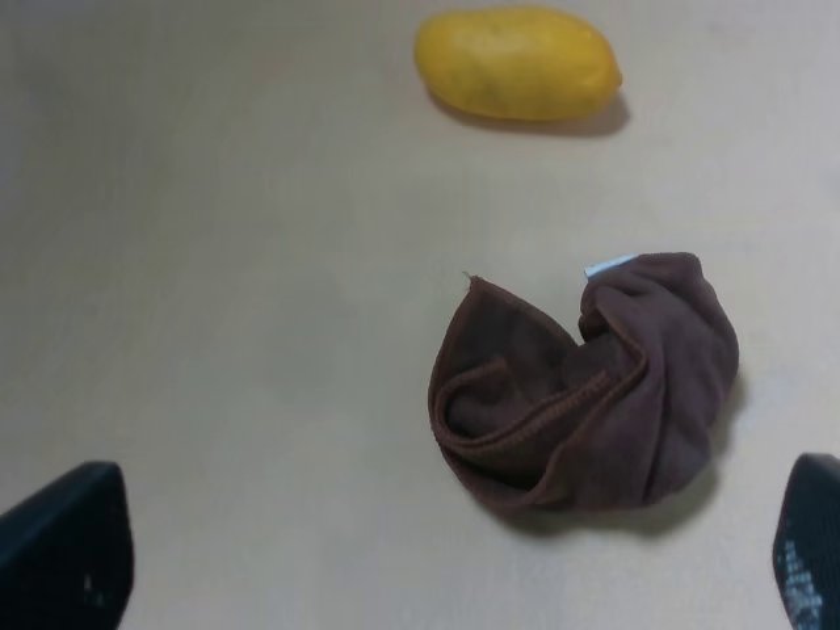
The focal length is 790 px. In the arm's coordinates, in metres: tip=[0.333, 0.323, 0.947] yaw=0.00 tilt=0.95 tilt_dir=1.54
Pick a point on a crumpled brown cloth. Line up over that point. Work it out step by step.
Crumpled brown cloth: at (589, 387)
Going straight down, the gripper lands: below the picture
Error right in the picture ≈ 0.071 m
Error up in the picture ≈ 0.105 m
Picture right, in the arm's axes = (cos(yaw), sin(yaw)) = (cos(0.00), sin(0.00)) = (1.000, 0.000)
Picture up, in the arm's axes = (-sin(yaw), cos(yaw)) = (0.000, 1.000)
Move = error right · picture right + error up · picture up = 0.071 · (1.000, 0.000) + 0.105 · (0.000, 1.000) = (0.071, 0.105) m
Goal = tip + move = (0.333, 0.323) + (0.071, 0.105) = (0.404, 0.428) m
Distance to move = √(0.071² + 0.105²) = 0.127 m
Lined up before the move (within 0.02 m)? 0.127 ≥ 0.02, so no
